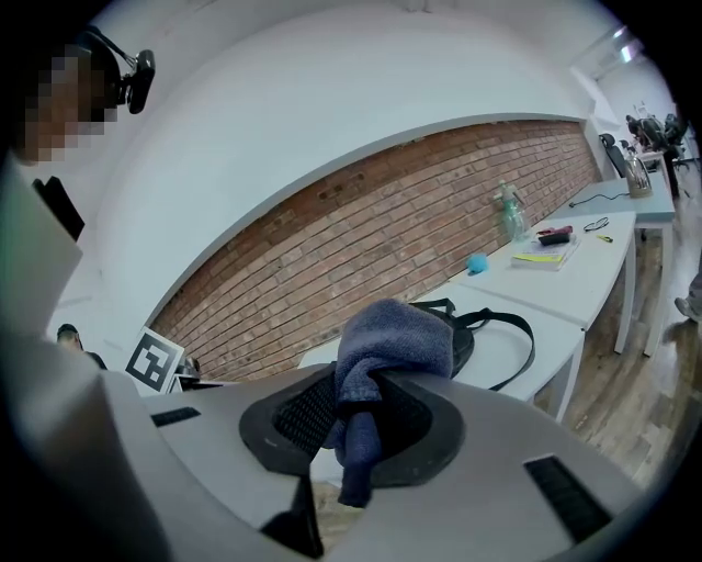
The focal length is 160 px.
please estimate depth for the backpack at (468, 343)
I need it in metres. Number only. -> 0.311
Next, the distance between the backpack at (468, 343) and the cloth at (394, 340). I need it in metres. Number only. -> 0.335
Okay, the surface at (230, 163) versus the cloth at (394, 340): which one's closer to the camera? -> cloth at (394, 340)
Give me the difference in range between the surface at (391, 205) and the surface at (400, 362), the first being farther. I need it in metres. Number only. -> 0.623
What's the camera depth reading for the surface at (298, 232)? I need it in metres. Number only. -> 0.734
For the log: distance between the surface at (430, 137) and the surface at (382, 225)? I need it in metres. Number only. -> 0.568
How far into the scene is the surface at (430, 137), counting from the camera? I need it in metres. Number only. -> 0.650
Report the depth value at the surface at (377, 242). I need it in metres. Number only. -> 0.732
